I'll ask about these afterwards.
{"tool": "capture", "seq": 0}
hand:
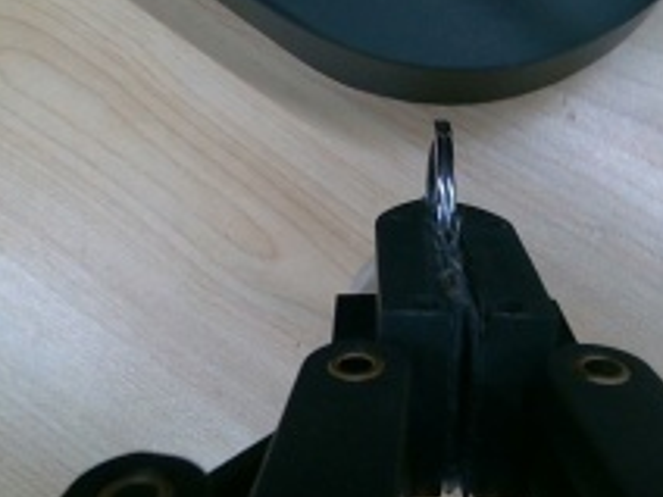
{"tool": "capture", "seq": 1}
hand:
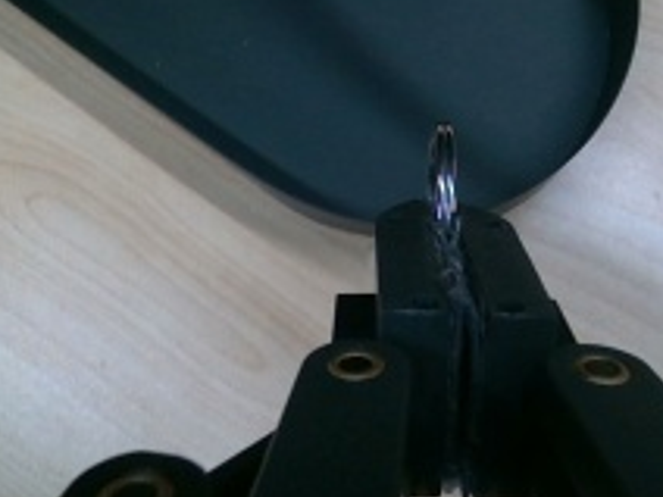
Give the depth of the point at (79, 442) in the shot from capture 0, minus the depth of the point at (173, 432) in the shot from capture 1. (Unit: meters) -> -0.040
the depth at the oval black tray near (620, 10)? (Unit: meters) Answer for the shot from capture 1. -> 0.228
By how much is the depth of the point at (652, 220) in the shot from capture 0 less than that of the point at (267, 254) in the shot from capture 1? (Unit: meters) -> 0.057
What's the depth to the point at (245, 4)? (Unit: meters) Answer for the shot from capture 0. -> 0.183
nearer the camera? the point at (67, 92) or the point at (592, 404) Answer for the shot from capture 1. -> point at (592, 404)
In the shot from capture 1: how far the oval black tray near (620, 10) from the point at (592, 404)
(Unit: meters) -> 0.203
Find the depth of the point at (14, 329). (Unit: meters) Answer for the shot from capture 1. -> 0.246
